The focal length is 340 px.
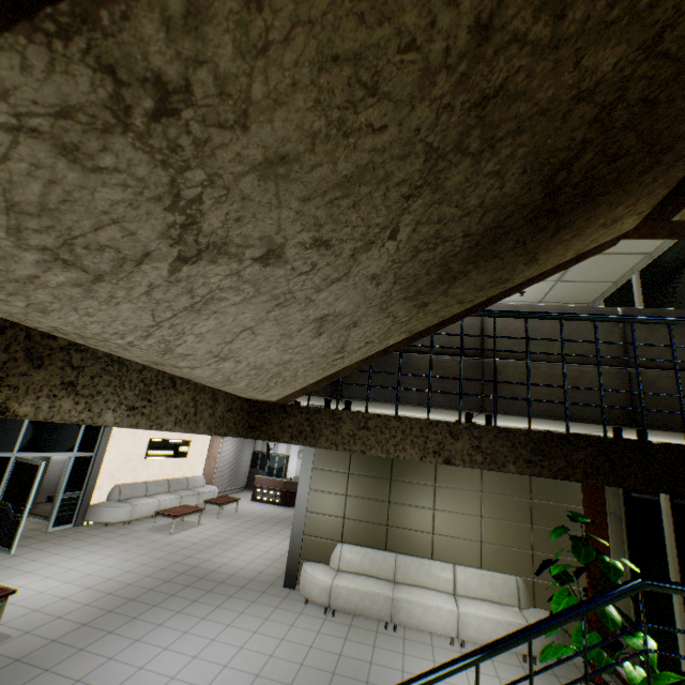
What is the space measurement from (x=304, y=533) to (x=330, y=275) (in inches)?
324

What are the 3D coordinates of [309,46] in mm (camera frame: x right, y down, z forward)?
(-63, -575, 666)

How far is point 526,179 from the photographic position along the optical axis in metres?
1.37

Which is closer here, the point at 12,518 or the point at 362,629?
the point at 362,629

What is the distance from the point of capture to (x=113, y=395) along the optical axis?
1495mm

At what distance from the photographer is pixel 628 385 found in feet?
8.61

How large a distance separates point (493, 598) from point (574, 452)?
647cm

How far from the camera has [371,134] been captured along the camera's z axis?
0.90m

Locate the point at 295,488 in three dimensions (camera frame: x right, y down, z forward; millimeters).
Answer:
(-2290, 7185, 16844)

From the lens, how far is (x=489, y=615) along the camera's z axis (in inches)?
246

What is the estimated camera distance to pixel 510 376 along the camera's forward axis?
9.16 ft

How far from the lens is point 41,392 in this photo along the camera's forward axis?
120 centimetres

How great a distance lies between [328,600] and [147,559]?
4727mm

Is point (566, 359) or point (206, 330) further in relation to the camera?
point (566, 359)

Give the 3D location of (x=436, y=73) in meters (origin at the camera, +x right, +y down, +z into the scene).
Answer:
(0.22, -0.64, 0.82)

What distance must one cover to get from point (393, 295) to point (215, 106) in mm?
1275

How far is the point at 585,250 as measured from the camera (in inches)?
98.8

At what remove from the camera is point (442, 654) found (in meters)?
5.92

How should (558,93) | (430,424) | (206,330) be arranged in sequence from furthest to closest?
(430,424), (206,330), (558,93)

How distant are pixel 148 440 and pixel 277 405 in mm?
12246

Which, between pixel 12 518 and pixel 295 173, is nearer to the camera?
pixel 295 173

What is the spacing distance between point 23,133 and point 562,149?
1.60m

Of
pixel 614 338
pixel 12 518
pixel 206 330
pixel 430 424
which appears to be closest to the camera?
pixel 206 330
